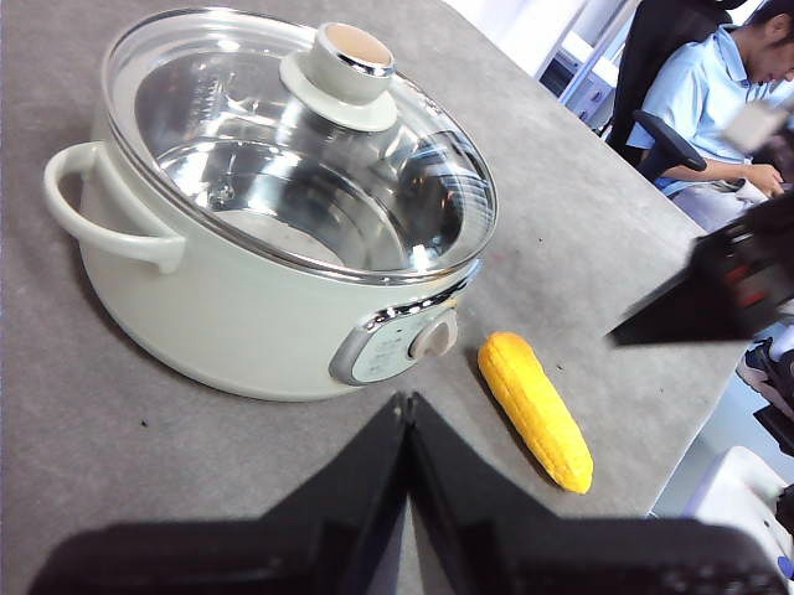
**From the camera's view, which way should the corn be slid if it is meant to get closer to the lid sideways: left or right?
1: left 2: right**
1: left

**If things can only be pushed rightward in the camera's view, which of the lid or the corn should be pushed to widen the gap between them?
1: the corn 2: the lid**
1: the corn

